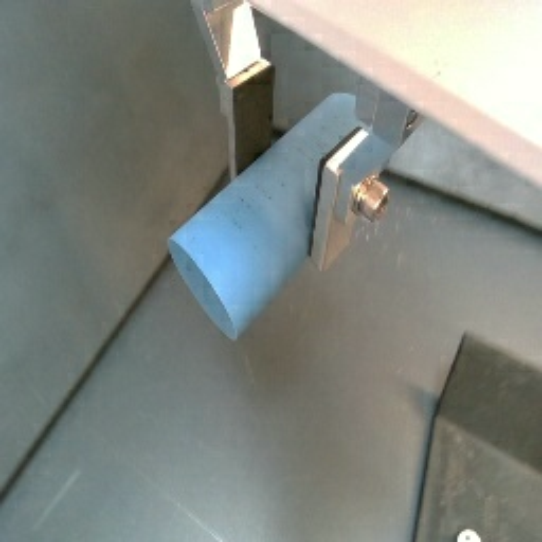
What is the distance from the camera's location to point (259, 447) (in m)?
0.198

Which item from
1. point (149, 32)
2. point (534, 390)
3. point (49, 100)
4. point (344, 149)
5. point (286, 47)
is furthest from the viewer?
point (286, 47)

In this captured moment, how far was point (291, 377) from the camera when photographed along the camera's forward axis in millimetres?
217

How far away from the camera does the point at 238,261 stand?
0.426ft

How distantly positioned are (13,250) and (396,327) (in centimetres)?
24.8

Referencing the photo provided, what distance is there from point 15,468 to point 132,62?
21.9cm

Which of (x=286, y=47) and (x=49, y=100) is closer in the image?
(x=49, y=100)

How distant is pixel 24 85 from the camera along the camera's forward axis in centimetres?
20.6

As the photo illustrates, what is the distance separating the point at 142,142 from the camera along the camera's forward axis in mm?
252

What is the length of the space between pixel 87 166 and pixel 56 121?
0.027m

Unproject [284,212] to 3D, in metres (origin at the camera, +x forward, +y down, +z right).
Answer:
(0.140, -0.019, 0.009)

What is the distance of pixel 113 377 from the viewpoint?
0.725ft

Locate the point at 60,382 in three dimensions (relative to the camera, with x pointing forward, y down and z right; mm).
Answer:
(207, 51, -128)

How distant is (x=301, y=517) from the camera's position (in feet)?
0.590

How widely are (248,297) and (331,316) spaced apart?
0.119 metres

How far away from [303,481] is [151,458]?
0.297 feet

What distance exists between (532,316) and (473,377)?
0.087m

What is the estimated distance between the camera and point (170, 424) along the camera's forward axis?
20.6cm

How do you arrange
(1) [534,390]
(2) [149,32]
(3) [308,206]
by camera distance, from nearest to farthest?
(3) [308,206], (1) [534,390], (2) [149,32]

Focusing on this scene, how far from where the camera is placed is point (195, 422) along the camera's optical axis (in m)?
0.206

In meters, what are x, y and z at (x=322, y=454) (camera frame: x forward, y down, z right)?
(0.195, 0.080, 0.034)

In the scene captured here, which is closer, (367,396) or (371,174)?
(371,174)

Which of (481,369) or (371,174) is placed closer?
(371,174)
